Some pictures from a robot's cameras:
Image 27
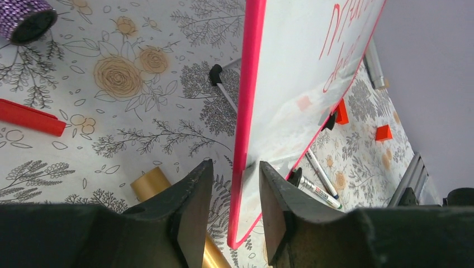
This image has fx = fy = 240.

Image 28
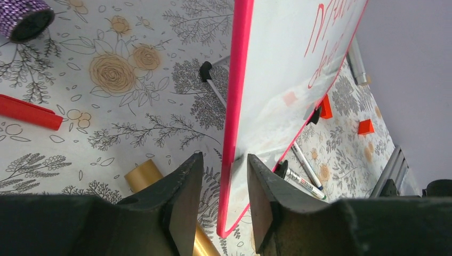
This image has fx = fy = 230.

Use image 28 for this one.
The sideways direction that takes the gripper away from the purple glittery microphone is right.
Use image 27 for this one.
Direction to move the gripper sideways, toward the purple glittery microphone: left.
